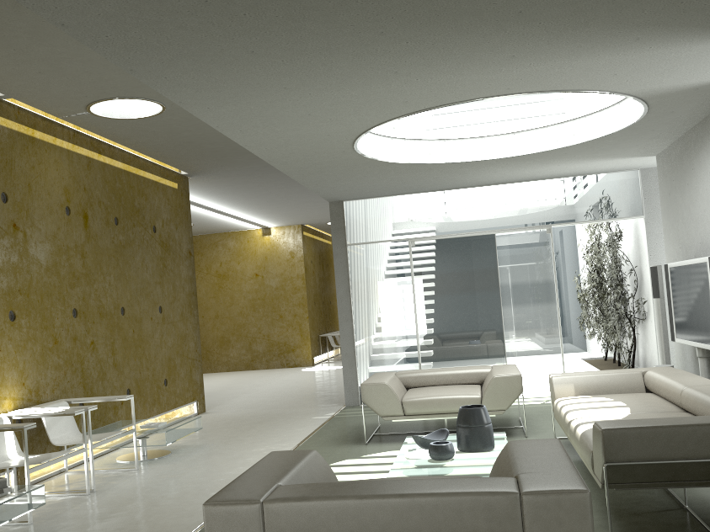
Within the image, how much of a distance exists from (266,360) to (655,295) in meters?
10.9

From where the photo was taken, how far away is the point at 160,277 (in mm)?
9225

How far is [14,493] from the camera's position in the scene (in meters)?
4.58

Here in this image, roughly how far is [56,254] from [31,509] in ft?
9.62

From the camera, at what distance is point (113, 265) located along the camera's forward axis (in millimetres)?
8035

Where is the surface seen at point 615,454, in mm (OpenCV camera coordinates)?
(1318, 955, 3808)

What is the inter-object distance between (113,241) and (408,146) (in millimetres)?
3344

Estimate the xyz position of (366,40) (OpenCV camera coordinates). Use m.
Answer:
(0.06, -1.20, 4.01)

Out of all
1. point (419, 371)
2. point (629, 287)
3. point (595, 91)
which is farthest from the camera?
point (629, 287)

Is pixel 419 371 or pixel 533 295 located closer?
pixel 419 371

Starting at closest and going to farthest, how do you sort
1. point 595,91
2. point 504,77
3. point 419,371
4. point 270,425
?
1. point 504,77
2. point 595,91
3. point 419,371
4. point 270,425

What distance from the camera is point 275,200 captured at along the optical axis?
527 inches

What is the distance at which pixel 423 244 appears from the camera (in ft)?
31.6

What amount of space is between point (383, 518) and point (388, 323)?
694 centimetres

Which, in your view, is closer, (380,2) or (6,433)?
(380,2)

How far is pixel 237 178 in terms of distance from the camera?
10868mm

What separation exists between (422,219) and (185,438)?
4.02m

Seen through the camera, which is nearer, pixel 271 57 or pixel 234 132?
pixel 271 57

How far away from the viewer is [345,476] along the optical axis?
225 inches

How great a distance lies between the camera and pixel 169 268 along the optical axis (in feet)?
31.3

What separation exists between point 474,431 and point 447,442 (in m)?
0.23

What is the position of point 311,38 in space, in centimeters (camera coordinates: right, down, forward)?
(-23, -118, 390)

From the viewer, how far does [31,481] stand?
20.5ft
